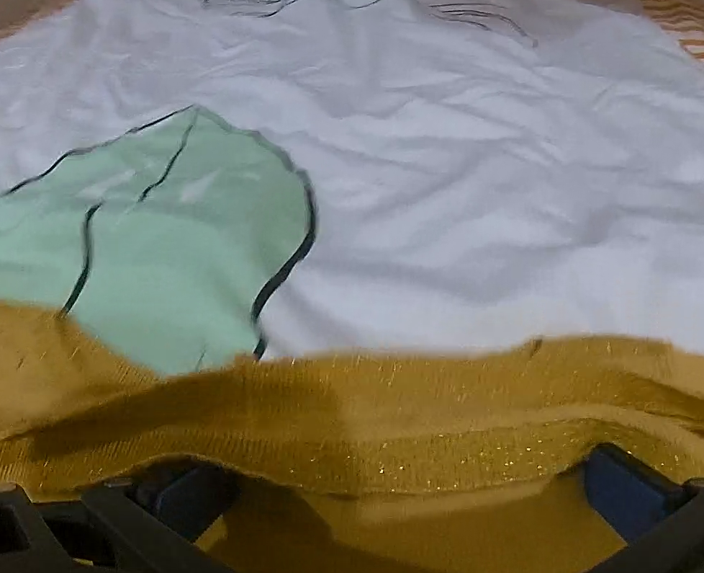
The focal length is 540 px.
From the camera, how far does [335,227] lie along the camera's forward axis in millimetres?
213

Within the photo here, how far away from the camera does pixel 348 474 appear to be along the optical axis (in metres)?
0.121

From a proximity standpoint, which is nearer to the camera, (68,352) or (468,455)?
(468,455)

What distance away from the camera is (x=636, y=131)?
10.48 inches

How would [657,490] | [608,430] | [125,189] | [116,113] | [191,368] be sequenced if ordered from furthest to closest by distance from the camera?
1. [116,113]
2. [125,189]
3. [191,368]
4. [608,430]
5. [657,490]

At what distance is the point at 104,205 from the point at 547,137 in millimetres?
216

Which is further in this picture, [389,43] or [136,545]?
[389,43]

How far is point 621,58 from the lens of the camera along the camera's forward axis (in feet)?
1.149

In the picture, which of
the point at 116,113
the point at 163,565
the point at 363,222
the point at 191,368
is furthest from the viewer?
the point at 116,113

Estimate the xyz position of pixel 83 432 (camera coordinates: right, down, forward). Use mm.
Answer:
(-74, 38, 129)

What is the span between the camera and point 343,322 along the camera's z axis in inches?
6.75

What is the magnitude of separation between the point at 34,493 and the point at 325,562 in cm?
8.1

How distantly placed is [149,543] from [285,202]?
172 millimetres

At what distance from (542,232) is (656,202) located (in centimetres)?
6.9

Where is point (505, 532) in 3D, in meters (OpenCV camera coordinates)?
(0.035, 0.058, 0.113)

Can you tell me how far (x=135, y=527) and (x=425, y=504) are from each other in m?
0.072

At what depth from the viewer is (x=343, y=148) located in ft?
0.850

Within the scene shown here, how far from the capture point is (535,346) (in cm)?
15.9

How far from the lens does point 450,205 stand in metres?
0.216

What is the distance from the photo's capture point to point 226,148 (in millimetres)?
270

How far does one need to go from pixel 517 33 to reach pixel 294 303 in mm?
333

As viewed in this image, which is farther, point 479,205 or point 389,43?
point 389,43

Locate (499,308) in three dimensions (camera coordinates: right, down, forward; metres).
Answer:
(0.049, 0.007, 0.173)
